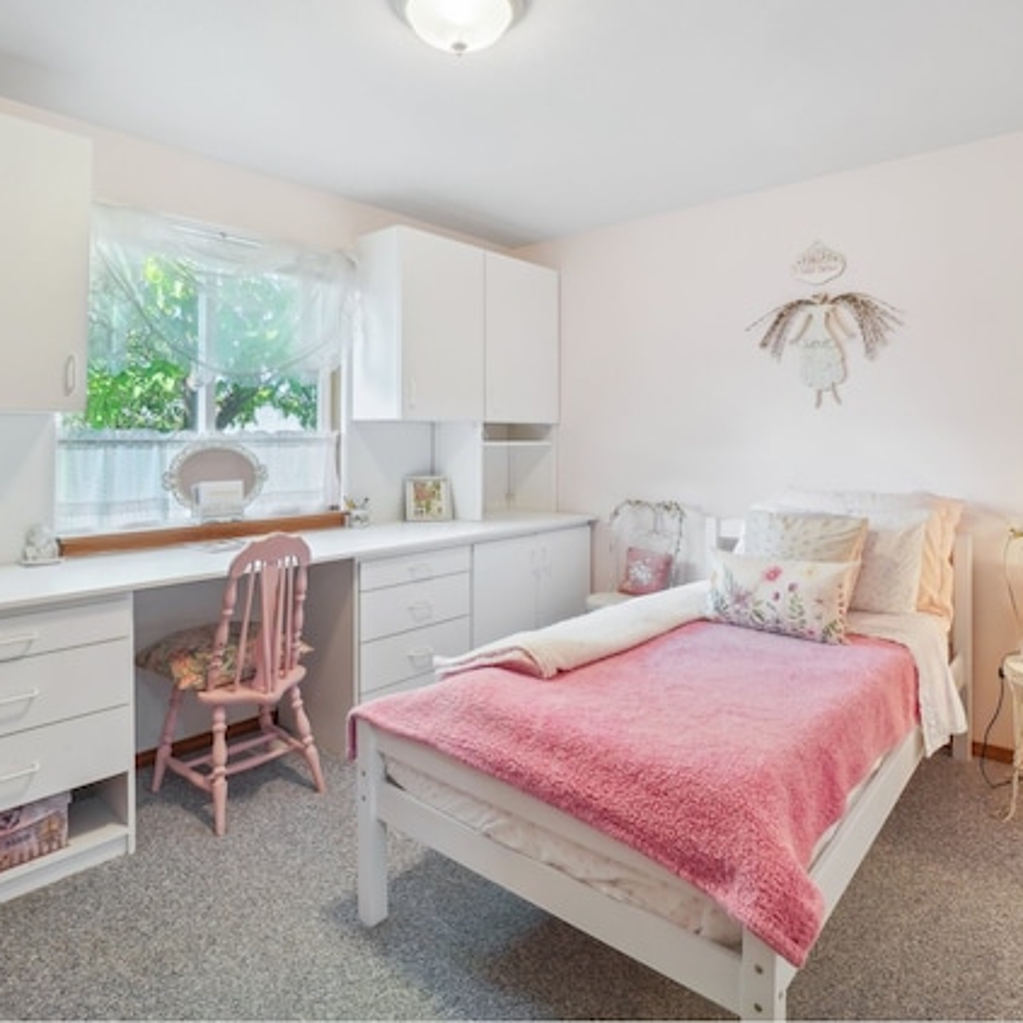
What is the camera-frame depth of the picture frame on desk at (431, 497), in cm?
384.6
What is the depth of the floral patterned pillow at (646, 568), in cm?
377.5
